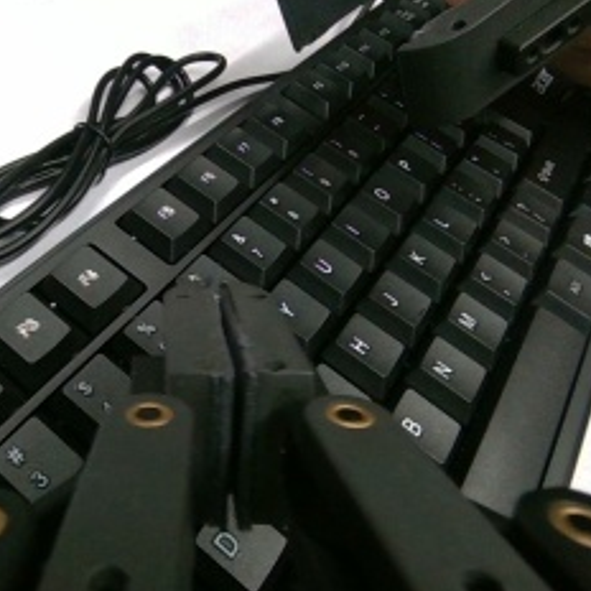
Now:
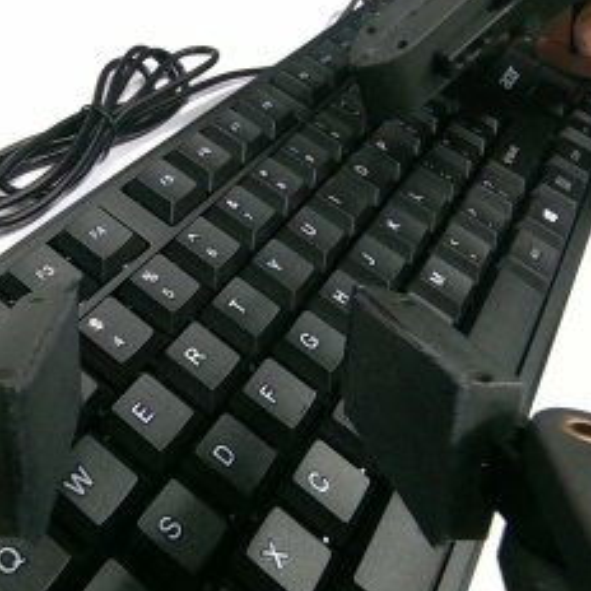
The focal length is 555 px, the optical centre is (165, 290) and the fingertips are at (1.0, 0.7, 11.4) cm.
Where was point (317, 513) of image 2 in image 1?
out of view
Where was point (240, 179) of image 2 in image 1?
[247, 208]
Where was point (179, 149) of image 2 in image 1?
[180, 174]
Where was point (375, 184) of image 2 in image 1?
[397, 210]
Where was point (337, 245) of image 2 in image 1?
[355, 285]
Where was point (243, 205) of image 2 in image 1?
[251, 239]
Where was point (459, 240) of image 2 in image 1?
[491, 274]
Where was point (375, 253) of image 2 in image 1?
[398, 292]
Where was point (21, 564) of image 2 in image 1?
out of view
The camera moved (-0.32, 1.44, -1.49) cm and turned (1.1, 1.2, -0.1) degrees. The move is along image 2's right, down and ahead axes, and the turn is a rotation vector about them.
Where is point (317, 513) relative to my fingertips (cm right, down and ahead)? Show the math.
In image 1: out of view, so can't triangulate
Depth: about 11.5 cm
Right of the camera = (x - centre x) * depth / focal length = (317 - 165) * 11.5 / 555 = 3.1 cm
Down from the camera = (y - centre y) * depth / focal length = (513 - 290) * 11.5 / 555 = 4.6 cm
From the fingertips = (right, down, depth) - fingertips = (3.1, 4.6, 11.5) - (1.0, 0.7, 11.4) = (2.1, 3.9, 0.1) cm
Between the fingers? no
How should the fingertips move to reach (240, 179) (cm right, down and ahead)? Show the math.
In image 1: (247, 208)
Lens distortion: small
With the camera's turn undone = (247, 208) rotated by (-1.1, -1.2, 0.1) degrees = (235, 219)
Disparity in y = 219 - 179 = 40 px
Pixels from centre = 219 - 290 = -71 px
Depth = (focal length * move down - pixels from centre * move ahead) / disparity = (555 * 1.44 - (-71) * (-1.49)) / 40 = (799.2 - 105.79) / 40 = 693.41 / 40 = 17.3 cm
Right of the camera = (x - centre x) * depth / focal length = (240 - 165) * 17.3 / 555 = 2.3 cm
Down from the camera = (y - centre y) * depth / focal length = (179 - 290) * 17.3 / 555 = -3.5 cm
From the fingertips = (right, down, depth) - fingertips = (2.3, -3.5, 17.3) - (1.0, 0.7, 11.4) = (1.3, -4.2, 5.9) cm
Between the fingers? no
